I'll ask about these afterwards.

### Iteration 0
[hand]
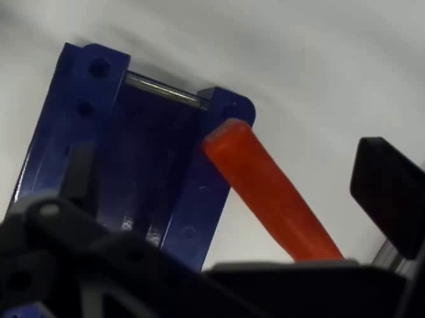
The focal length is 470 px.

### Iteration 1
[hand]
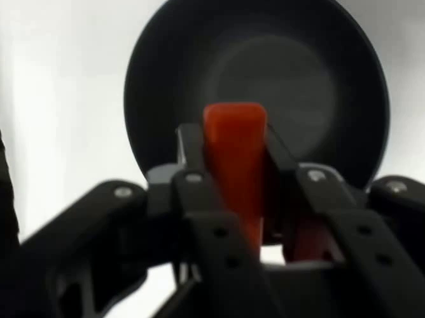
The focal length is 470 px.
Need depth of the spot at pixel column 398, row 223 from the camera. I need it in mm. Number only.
123
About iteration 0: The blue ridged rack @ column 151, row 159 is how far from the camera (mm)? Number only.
307
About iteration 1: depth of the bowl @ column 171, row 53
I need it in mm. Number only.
383
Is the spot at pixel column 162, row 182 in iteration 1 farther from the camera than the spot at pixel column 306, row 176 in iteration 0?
No
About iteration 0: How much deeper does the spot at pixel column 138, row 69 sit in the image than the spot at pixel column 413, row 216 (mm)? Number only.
205
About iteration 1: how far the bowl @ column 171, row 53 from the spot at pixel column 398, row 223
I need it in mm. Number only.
291
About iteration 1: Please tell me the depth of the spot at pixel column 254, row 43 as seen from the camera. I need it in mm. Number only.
381
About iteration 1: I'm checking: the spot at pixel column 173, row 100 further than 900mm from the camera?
No
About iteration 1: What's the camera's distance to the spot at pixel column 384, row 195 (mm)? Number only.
124
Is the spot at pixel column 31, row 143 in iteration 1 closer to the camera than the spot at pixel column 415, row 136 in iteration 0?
No
